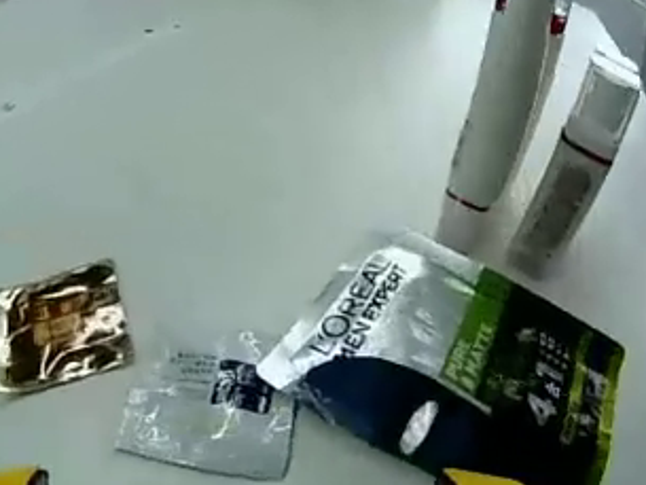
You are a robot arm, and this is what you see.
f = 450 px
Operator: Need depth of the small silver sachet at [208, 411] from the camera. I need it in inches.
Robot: ~6.3 inches
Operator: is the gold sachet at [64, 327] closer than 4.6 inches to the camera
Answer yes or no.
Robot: no
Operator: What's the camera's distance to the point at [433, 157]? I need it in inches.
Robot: ~12.2 inches
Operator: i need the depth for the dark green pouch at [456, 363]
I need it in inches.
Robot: ~7.3 inches
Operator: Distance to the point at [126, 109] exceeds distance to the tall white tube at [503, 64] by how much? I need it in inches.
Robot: ~5.9 inches
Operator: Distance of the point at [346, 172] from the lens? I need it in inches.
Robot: ~11.1 inches
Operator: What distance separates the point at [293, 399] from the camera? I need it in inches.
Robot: ~6.6 inches
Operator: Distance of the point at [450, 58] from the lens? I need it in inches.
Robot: ~18.9 inches
